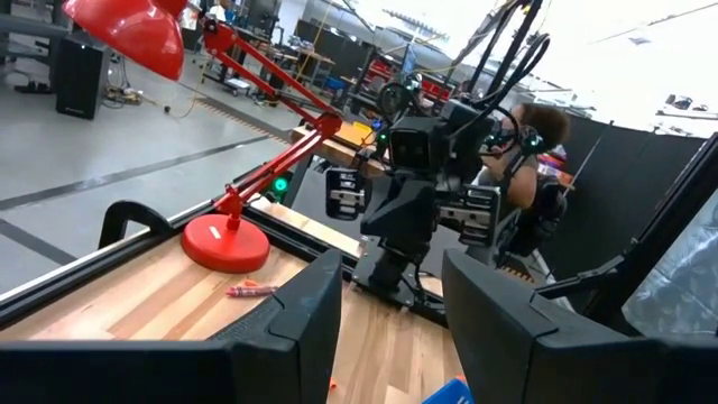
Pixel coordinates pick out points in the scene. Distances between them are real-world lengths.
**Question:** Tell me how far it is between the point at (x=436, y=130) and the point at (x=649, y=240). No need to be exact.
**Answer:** 47 cm.

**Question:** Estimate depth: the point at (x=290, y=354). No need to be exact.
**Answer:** 5 cm.

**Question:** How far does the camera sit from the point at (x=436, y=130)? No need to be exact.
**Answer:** 36 cm.

